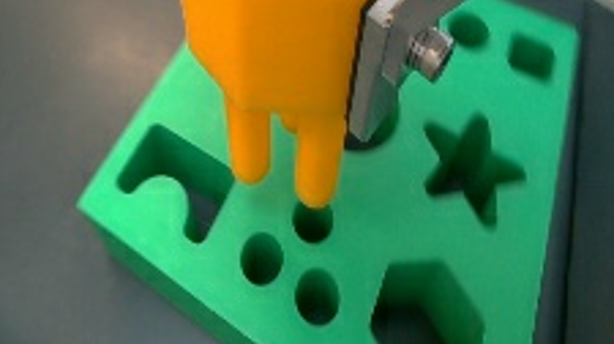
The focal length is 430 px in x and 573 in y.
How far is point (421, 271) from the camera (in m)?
0.221
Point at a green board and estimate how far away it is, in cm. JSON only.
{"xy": [399, 315], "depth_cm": 24.9}
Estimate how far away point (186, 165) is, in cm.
27.3
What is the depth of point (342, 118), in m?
0.162
